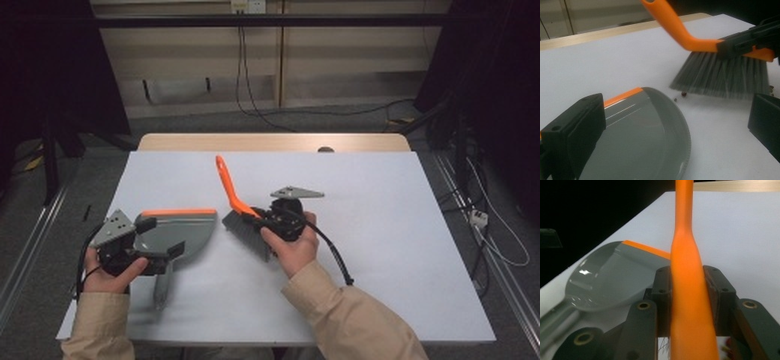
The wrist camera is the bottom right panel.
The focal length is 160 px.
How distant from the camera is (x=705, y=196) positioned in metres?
0.36

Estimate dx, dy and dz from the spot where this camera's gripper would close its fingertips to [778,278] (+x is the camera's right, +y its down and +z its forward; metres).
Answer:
(0.110, 0.003, 0.052)

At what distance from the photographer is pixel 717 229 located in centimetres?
26.2

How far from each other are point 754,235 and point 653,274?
0.512 ft

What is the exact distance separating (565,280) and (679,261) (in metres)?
0.33

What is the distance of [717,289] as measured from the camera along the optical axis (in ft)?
0.25

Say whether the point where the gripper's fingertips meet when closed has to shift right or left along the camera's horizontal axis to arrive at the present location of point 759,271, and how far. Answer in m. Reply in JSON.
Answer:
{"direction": "right", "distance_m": 0.098}

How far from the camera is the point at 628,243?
335 millimetres

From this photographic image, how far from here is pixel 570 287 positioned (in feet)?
0.83

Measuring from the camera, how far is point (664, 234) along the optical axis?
318 millimetres

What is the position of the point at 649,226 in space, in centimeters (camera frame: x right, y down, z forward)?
(-2.2, -9.9, 36.9)

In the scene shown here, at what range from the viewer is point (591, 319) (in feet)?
0.78

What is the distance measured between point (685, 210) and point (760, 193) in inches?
10.40

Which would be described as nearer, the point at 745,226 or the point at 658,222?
the point at 745,226

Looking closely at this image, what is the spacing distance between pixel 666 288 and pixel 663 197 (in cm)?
43.1

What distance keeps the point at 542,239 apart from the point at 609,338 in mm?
203

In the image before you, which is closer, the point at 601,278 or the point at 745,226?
the point at 745,226

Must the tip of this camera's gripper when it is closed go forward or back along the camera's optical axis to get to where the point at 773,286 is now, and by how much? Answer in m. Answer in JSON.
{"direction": "forward", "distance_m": 0.049}

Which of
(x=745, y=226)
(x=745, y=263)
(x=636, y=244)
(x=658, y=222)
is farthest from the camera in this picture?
(x=658, y=222)

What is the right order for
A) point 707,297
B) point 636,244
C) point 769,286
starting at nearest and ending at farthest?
point 707,297 < point 769,286 < point 636,244

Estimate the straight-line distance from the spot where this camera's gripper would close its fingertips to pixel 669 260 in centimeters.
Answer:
13.7

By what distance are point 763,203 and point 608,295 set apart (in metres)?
0.29

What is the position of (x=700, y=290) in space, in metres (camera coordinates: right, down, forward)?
(0.022, 0.011, 0.086)

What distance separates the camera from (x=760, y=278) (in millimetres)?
173

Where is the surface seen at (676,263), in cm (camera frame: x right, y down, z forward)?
(1.0, -0.4, 9.5)

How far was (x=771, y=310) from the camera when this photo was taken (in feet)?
0.48

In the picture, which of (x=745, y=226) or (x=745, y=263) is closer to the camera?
(x=745, y=263)
